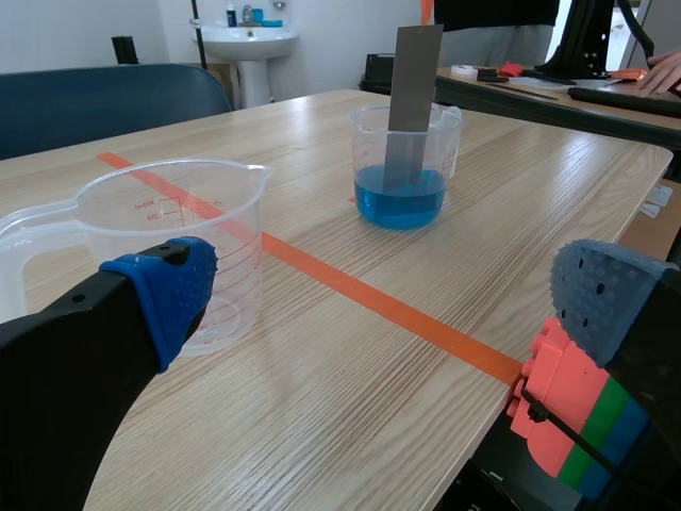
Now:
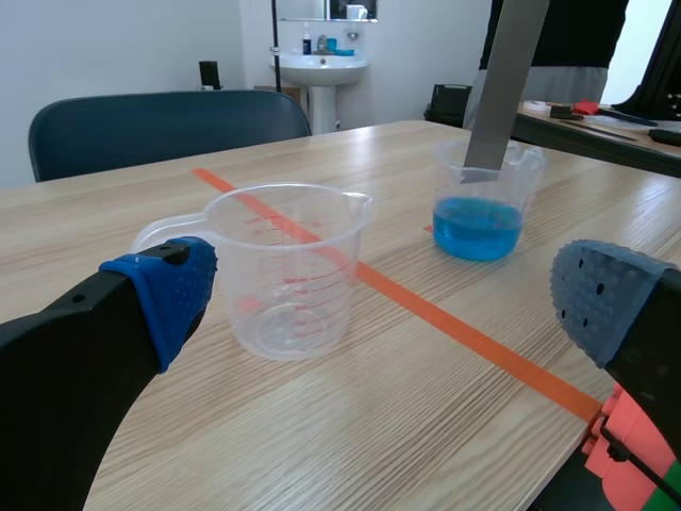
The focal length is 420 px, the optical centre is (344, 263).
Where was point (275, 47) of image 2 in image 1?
[195, 19]
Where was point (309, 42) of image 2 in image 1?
[233, 13]
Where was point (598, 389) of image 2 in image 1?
[519, 350]
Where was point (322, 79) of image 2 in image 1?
[251, 52]
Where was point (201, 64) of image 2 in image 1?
[114, 40]
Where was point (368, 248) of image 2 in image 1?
[289, 225]
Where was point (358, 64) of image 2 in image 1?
[286, 35]
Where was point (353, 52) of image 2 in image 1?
[281, 23]
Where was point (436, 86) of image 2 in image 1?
[369, 56]
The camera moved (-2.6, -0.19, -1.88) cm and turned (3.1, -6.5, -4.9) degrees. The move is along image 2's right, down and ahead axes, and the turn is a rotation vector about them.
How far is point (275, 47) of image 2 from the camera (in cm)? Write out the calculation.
Same point in image 1: (195, 19)
Lens distortion: small
Corrected for the turn = (195, 19) rotated by (-3.1, 6.5, 4.9) degrees = (269, 46)
Disparity in x = 269 - 275 = -6 px, too small to triangulate
Depth ≈ 201.5 cm
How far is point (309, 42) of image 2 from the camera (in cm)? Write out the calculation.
Same point in image 1: (233, 13)
Lens distortion: small
Corrected for the turn = (233, 13) rotated by (-3.1, 6.5, 4.9) degrees = (305, 41)
Disparity in x = 305 - 309 = -4 px, too small to triangulate
Depth ≈ 238.1 cm
